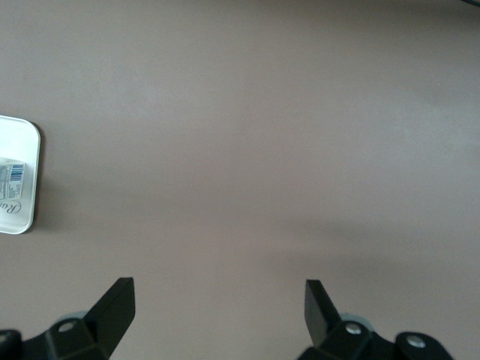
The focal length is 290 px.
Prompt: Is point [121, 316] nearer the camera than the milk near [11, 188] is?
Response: yes

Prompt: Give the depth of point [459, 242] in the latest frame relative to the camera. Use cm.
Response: 56.4

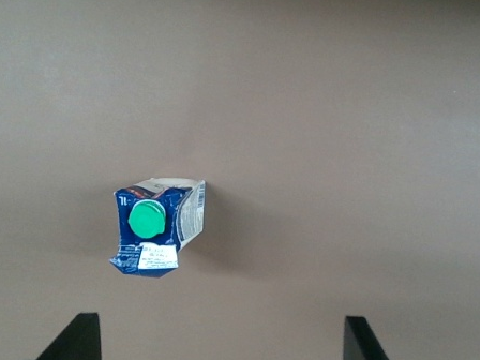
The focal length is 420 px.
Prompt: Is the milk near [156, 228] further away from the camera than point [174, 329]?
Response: no

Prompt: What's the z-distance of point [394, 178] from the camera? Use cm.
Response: 55.7

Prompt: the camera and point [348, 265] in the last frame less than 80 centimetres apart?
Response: yes

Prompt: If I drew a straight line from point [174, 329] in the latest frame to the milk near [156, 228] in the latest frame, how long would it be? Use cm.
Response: 26.9

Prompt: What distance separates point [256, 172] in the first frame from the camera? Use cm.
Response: 54.7

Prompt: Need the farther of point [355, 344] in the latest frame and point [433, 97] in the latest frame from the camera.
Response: point [433, 97] in the latest frame

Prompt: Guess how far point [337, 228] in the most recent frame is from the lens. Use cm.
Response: 56.4

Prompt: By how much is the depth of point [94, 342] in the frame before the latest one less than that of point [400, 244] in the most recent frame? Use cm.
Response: 46.0

